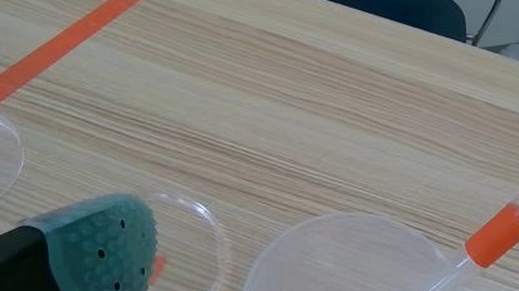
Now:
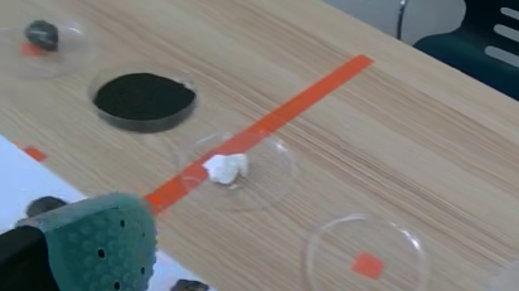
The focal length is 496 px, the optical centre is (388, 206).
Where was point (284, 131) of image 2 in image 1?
[11, 102]
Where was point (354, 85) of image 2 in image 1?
[123, 22]
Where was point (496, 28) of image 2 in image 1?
out of view
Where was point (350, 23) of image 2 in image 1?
out of view
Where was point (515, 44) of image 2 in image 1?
out of view
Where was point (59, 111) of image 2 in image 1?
out of view
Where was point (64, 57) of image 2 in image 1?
out of view
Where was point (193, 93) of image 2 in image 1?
out of view
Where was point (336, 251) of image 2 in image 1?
hidden
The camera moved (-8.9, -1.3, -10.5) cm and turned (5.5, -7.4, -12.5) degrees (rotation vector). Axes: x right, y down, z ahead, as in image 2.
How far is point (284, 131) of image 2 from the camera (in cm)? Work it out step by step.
Match in image 1: (11, 102)
Lens distortion: too large to triangulate
Estimated depth ≈ 45.5 cm
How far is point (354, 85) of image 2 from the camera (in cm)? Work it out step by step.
Match in image 1: (123, 22)
Lens distortion: small
Without the rotation = (123, 22) rotated by (-5.5, 7.4, 12.5) degrees = (243, 41)
Shift in x = 243 - 354 = -111 px
Pixels from centre = 243 - 388 = -145 px
Depth = (focal length · move right - pixels from centre · move ahead) / shift = (496 · (-8.9) - (-145) · (-10.5)) / (-111) = (-4414.4 - 1522.5) / (-111) = -5936.9 / (-111) = 53.5 cm
